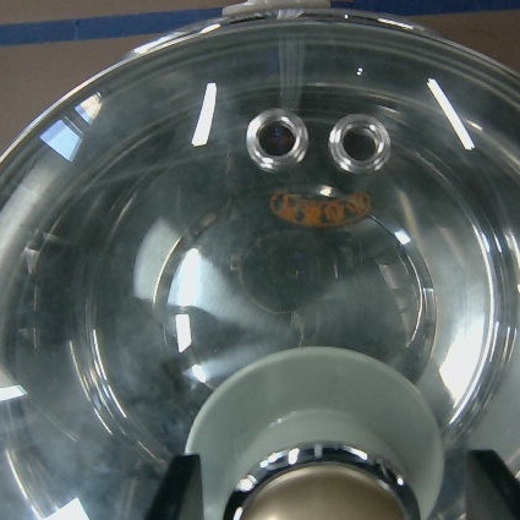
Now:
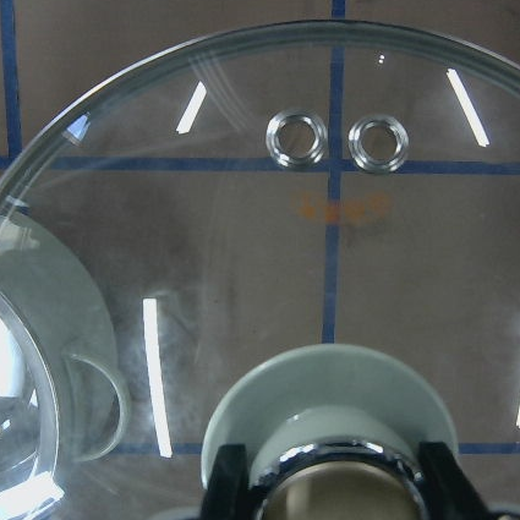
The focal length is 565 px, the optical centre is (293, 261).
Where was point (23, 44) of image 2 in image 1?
out of view
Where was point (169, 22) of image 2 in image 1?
out of view
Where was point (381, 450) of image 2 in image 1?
moved
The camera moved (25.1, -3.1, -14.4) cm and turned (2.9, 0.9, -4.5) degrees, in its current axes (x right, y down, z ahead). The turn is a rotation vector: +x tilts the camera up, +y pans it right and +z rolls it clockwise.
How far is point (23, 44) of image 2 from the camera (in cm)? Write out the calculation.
In image 1: out of view, so can't triangulate
Estimated depth ≈ 41.2 cm
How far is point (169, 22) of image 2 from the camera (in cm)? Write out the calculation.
In image 1: out of view, so can't triangulate
Estimated depth ≈ 41.2 cm
